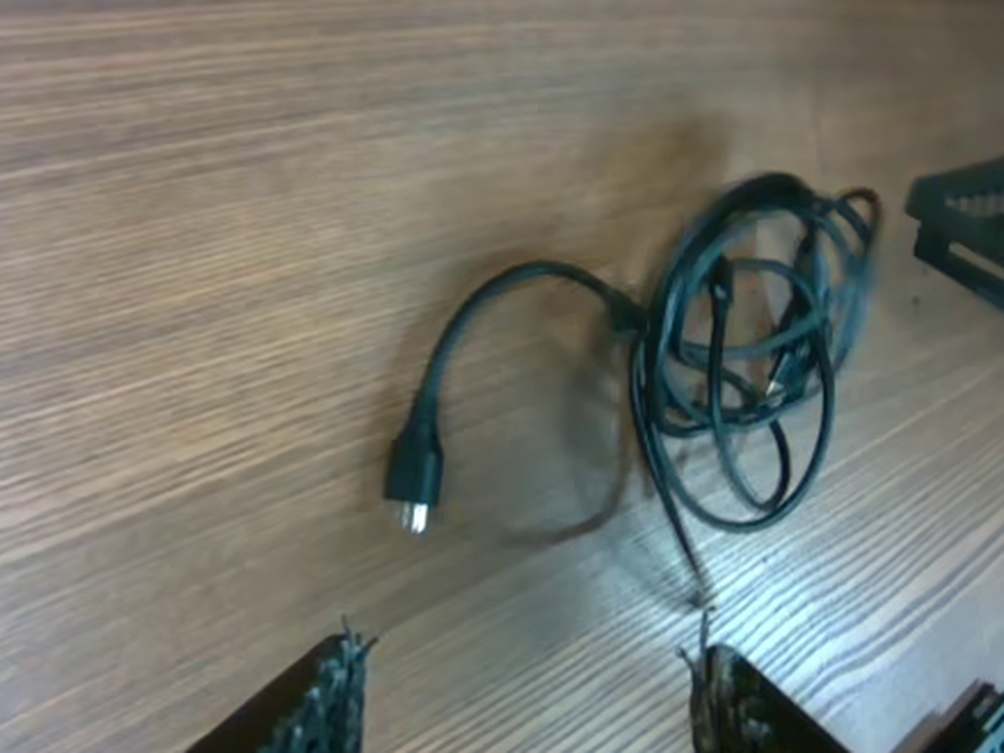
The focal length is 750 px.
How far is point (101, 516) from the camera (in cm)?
23.5
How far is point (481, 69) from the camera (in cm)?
30.5
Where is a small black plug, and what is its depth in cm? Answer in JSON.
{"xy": [412, 472], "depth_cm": 28.1}
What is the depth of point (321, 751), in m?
0.078
